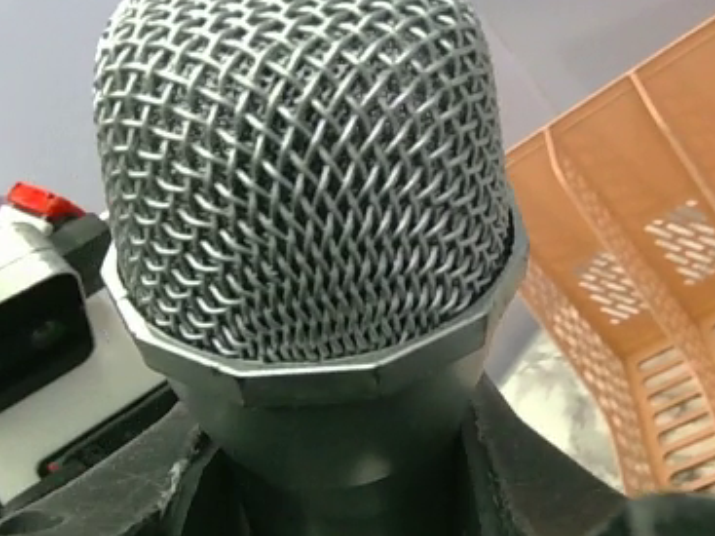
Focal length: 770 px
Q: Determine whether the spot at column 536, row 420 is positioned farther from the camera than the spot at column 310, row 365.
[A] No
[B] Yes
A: [B]
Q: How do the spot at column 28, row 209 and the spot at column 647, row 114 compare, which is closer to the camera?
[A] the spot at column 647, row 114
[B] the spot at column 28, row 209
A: [B]
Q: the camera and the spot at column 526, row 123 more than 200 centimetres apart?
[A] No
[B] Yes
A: [A]
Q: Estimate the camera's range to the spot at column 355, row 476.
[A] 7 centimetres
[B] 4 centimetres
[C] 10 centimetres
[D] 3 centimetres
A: [C]
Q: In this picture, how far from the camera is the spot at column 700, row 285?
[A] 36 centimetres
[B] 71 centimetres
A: [B]
